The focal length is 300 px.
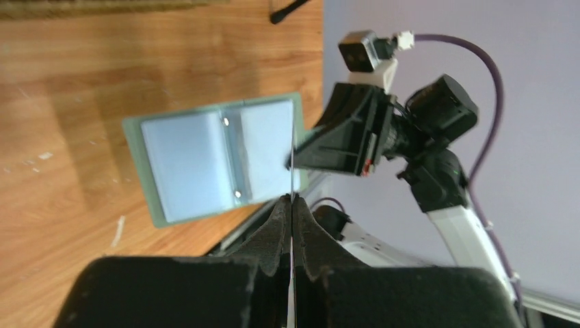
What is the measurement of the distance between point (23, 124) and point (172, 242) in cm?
21.1

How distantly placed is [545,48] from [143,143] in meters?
0.689

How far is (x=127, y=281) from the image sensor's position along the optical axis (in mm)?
32

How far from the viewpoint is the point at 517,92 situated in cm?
58.4

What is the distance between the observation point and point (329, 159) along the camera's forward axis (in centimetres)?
32.0

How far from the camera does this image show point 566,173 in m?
0.599

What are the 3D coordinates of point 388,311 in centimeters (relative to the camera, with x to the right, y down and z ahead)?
(1.0, 1.5, 3.1)

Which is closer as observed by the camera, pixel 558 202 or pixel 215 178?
pixel 215 178

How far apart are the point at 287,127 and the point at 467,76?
1.688ft

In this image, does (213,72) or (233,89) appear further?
(233,89)

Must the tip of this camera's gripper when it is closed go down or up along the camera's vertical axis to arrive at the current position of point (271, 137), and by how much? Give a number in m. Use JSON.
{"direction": "up", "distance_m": 0.046}

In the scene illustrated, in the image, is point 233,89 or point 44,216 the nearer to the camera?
point 44,216

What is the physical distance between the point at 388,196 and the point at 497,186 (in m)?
0.251

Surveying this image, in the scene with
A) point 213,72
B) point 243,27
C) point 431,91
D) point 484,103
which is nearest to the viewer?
point 431,91

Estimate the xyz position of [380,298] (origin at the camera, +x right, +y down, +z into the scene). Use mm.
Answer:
(9, 14, 32)

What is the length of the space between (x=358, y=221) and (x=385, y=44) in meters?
0.636

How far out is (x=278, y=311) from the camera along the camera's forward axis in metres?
0.058

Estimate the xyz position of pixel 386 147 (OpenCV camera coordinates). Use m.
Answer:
(0.109, -0.023, 0.352)

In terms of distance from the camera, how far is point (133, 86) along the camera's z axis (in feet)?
0.987

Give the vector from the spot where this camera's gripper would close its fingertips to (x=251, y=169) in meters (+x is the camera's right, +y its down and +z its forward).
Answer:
(-0.040, -0.015, 0.131)

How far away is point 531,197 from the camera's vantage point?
0.645m

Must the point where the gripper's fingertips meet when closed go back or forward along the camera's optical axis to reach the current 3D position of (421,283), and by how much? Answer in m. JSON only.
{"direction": "back", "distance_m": 0.117}

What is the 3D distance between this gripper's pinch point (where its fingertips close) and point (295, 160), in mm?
148

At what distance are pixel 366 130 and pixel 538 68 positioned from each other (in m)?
0.474

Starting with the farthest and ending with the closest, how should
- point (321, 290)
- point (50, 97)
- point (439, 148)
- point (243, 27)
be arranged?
1. point (243, 27)
2. point (439, 148)
3. point (50, 97)
4. point (321, 290)

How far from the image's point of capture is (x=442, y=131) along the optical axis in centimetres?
35.3

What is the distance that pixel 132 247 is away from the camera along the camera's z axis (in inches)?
13.09
